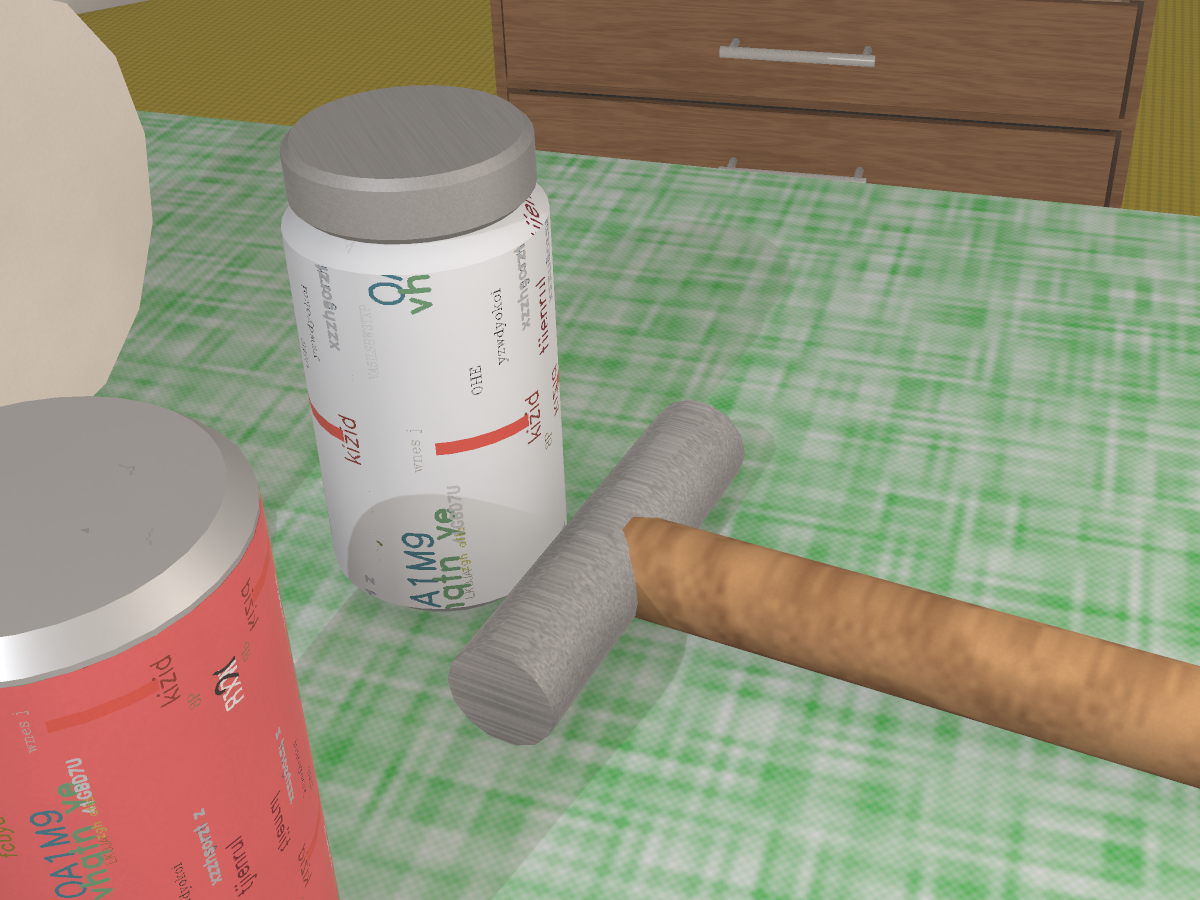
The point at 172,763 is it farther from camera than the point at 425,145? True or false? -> false
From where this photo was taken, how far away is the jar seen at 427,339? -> approx. 13.0 inches
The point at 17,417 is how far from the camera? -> approx. 9.3 inches
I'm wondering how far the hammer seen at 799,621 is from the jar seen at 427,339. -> approx. 4.1 inches
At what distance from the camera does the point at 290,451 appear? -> approx. 17.5 inches
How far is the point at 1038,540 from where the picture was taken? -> approx. 15.7 inches
